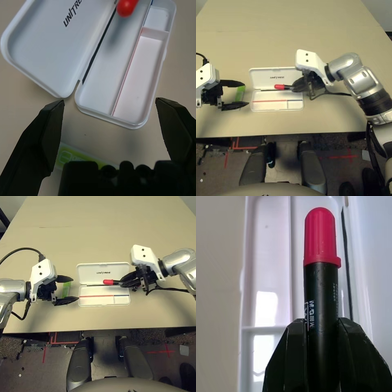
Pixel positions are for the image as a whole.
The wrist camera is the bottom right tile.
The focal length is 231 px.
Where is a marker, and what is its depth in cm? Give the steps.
Location: (321, 260)
Edge pixels: (306, 319), (337, 319)
Apparent span = 337 - 306 = 31 px
Actual span ≈ 1.6 cm
Depth = focal length · actual span / apparent span = 231 · 1.6 / 31 = 11.9 cm
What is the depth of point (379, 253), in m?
0.166
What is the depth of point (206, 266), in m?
0.189
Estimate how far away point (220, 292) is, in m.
0.183
